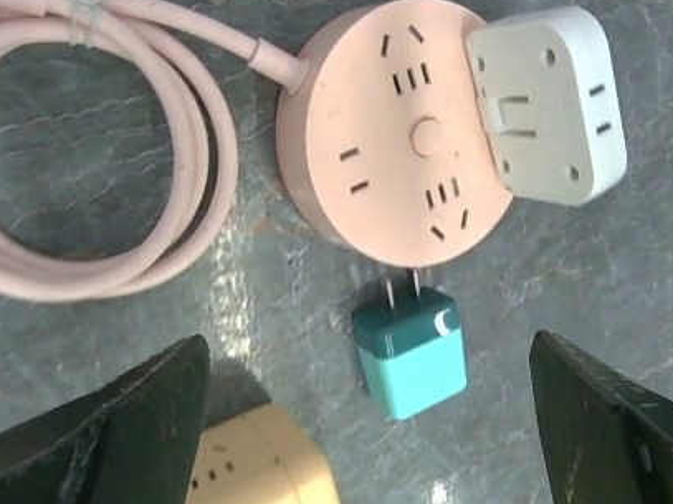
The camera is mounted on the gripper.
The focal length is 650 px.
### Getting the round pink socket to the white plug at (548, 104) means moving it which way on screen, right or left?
right

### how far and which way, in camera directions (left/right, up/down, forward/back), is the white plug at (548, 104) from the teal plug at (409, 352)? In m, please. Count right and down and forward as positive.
(0.044, -0.089, -0.051)

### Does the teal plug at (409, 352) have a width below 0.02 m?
No.

